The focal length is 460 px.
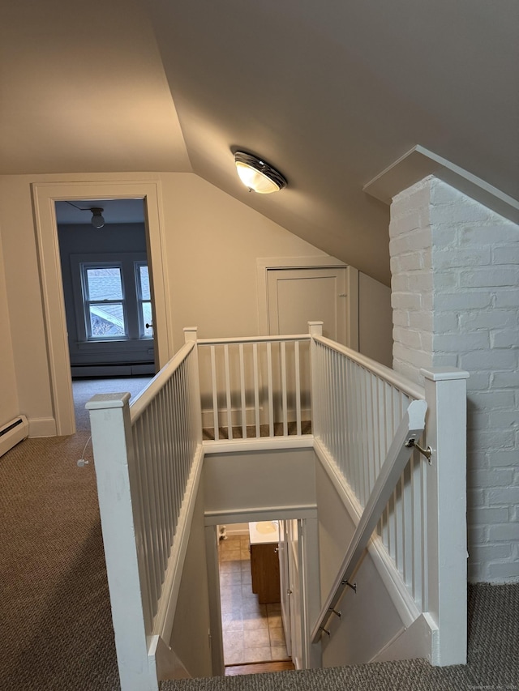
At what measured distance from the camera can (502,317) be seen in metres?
1.84

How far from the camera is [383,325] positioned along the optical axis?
434 cm

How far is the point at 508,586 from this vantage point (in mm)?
1941

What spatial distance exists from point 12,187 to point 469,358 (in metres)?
3.78

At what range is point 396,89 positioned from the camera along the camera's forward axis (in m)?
1.35

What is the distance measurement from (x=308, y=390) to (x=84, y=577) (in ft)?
8.59

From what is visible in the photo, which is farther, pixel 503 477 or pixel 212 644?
pixel 212 644

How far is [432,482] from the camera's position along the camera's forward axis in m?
1.37

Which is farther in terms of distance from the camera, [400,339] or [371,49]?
[400,339]

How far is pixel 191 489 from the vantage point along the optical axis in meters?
2.69

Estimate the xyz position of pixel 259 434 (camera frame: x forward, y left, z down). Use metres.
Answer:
(3.69, 0.00, 0.71)

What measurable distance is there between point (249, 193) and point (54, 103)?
1.50 meters

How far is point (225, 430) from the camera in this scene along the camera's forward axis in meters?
4.11

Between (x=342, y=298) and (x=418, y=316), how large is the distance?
2.41 metres

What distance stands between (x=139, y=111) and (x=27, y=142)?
1.02 metres

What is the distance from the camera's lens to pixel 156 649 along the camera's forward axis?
1380 mm

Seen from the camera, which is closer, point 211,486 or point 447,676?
point 447,676

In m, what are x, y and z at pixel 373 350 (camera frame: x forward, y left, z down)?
(4.36, -1.07, 0.05)

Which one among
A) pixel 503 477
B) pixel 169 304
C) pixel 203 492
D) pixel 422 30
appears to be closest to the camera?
pixel 422 30

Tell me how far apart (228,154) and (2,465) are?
2.77m

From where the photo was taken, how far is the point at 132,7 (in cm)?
165

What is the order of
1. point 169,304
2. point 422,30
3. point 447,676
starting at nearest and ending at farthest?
point 422,30 → point 447,676 → point 169,304

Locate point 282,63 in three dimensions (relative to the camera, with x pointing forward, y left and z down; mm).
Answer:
(1558, -78, -947)
